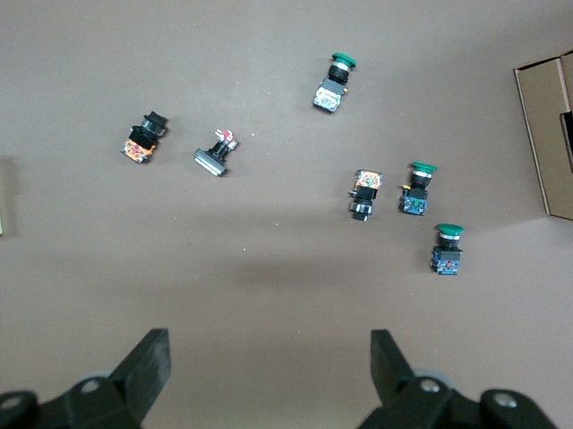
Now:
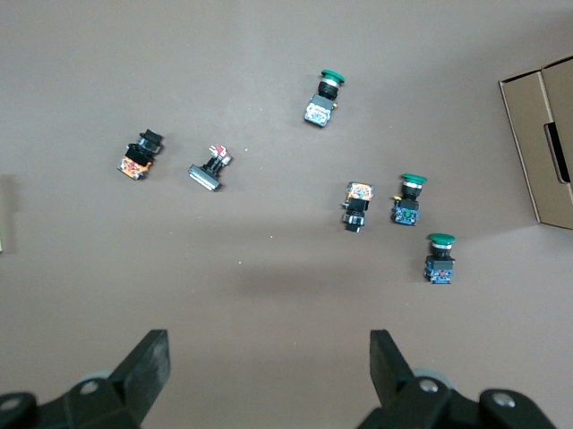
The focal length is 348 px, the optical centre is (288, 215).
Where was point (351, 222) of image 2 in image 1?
[358, 210]
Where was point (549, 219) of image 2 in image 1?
[559, 211]
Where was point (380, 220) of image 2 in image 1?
[388, 209]
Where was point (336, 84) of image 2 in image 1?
[347, 68]
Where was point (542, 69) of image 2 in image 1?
[561, 56]
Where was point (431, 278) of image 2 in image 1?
[438, 269]
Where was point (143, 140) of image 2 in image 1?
[148, 123]
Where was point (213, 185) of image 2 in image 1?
[219, 170]
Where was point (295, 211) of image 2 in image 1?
[301, 198]
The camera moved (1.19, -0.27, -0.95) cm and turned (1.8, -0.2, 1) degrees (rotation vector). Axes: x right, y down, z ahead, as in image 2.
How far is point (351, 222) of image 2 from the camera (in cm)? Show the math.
Match in image 1: (358, 210)
Lens distortion: small
Without the rotation = (358, 210) rotated by (-1.8, 0.2, -1) degrees = (359, 220)
Shift in x = 359 - 351 = 8 px, too small to triangulate
Depth ≈ 53.4 cm
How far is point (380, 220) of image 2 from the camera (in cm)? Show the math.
Match in image 1: (388, 209)
Lens distortion: small
Without the rotation = (388, 209) rotated by (-1.8, 0.2, -1) degrees = (389, 218)
Shift in x = 389 - 380 = 9 px, too small to triangulate
Depth ≈ 55.8 cm
